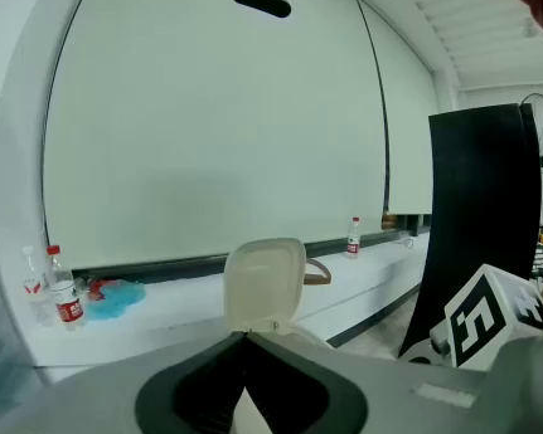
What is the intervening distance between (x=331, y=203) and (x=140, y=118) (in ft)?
2.86

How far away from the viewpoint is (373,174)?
1123mm

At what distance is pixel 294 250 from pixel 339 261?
26.45 inches

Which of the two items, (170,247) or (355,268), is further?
(355,268)

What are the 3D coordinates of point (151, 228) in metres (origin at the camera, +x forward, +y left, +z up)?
(0.538, 0.384, -0.029)

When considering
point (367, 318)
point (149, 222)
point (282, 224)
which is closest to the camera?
point (149, 222)

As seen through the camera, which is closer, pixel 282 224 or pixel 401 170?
pixel 282 224

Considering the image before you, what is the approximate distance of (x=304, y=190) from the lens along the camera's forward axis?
2.782ft

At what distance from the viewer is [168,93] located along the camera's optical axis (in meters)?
0.53

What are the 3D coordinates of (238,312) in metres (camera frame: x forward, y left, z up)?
(0.364, 0.065, -0.202)

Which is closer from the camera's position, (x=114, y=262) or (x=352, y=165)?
(x=114, y=262)

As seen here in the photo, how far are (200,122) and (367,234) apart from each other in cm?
108.7

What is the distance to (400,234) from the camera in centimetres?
154.0

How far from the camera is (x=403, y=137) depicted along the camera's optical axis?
4.354ft

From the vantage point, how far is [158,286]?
60.0 cm

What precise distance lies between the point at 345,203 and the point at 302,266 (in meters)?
0.69

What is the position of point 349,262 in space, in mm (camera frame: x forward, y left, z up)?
(955, -410, -227)

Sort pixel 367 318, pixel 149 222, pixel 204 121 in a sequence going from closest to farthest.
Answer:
pixel 149 222 < pixel 204 121 < pixel 367 318

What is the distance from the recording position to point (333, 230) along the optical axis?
971 mm

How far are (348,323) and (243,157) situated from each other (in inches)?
35.48

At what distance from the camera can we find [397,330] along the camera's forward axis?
96.6 cm

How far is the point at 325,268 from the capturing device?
2.653ft

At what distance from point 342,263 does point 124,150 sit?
103.8cm
